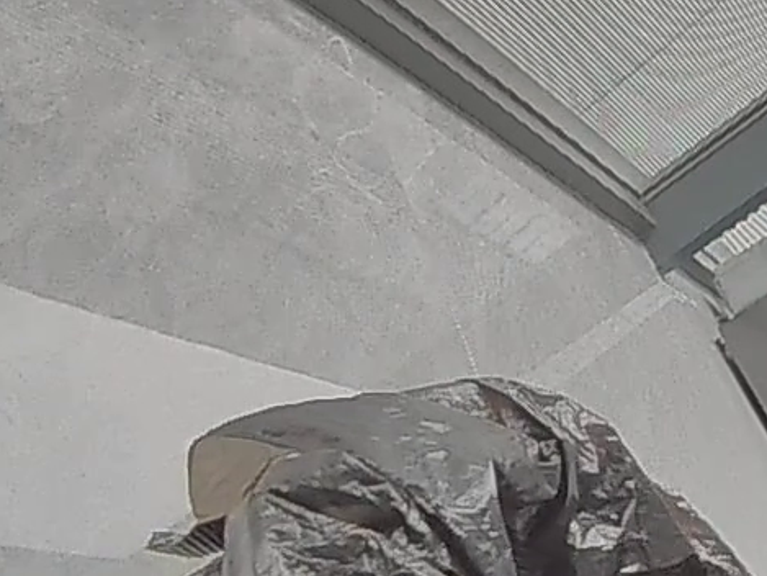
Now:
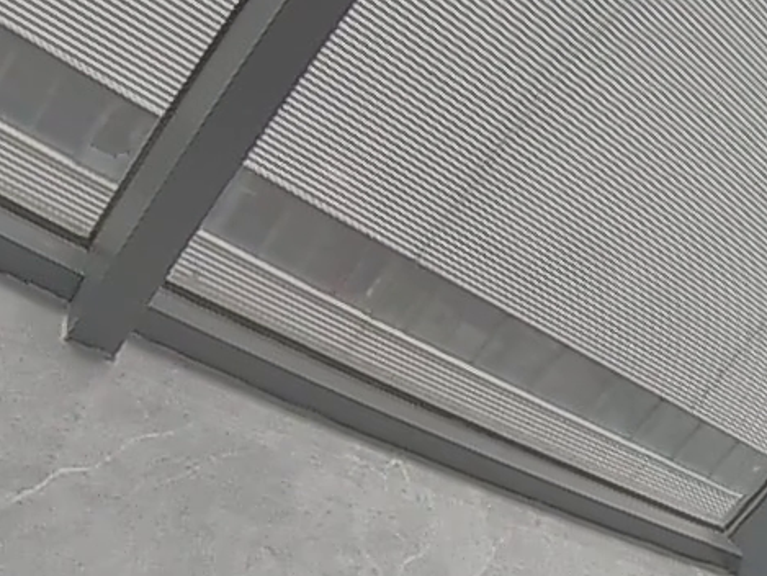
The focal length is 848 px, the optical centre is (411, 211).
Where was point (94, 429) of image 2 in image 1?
out of view
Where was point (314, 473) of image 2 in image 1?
[253, 24]
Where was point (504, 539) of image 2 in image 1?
[441, 142]
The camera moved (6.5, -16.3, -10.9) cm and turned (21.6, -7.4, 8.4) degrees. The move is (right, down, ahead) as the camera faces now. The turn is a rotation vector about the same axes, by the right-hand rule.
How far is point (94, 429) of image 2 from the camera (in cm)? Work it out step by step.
Match in image 1: out of view, so can't triangulate
Estimated depth ≈ 82.0 cm
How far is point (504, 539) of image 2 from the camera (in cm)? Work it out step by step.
Match in image 1: (441, 142)
Lens distortion: too large to triangulate
Estimated depth ≈ 116.9 cm
